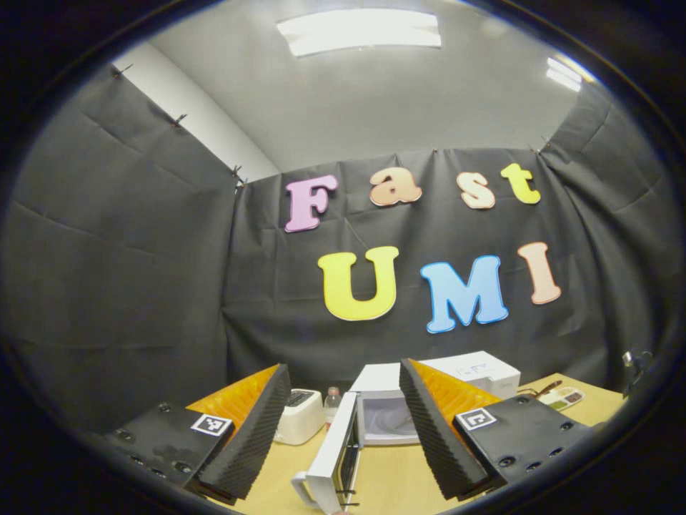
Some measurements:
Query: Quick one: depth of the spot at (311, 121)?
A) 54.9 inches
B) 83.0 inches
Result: B
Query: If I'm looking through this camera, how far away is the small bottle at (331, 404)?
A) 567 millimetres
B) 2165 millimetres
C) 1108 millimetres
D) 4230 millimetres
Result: A
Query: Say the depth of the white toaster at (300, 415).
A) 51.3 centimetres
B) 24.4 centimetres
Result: A
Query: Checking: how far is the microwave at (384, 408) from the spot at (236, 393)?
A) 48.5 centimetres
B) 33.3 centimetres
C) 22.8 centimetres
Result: A
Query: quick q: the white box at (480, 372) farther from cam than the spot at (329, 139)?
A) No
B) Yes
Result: A
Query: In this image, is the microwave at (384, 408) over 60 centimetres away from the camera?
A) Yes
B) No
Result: B
